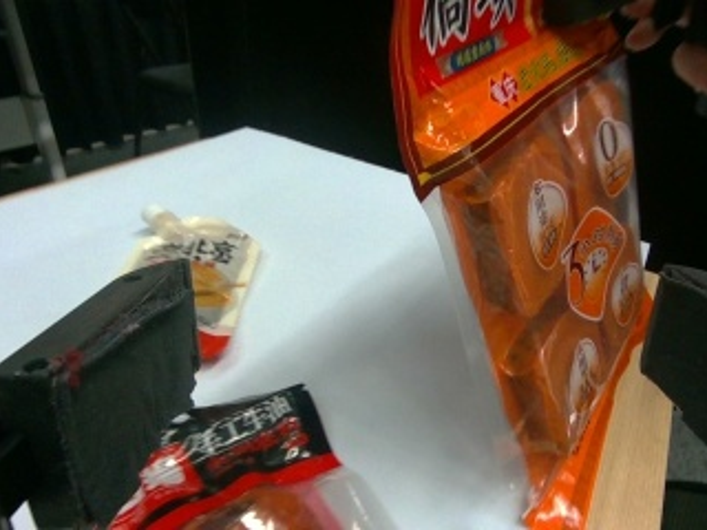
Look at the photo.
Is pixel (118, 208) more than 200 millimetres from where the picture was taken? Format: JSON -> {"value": true}
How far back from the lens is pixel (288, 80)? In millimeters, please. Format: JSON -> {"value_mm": 1384}
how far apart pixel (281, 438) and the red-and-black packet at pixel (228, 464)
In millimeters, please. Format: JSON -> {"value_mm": 26}
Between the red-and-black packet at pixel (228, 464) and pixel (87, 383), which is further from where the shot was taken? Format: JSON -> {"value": "red-and-black packet at pixel (228, 464)"}
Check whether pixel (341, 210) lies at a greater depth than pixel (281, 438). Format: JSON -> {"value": true}
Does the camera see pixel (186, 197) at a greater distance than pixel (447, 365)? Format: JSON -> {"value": true}
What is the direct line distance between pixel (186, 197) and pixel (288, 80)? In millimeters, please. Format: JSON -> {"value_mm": 1029}
